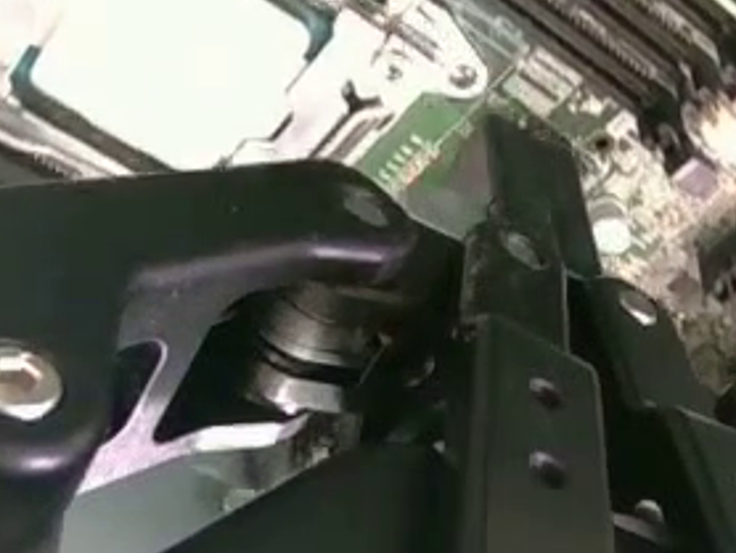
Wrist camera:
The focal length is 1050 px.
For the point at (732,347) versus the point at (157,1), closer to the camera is the point at (157,1).
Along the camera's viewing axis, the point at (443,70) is 7.8 in out.
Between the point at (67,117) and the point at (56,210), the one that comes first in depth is the point at (56,210).
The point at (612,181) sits 8.5 in from the camera.
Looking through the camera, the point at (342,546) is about 3.1 in away.
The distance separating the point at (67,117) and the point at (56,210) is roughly 4.8 in.
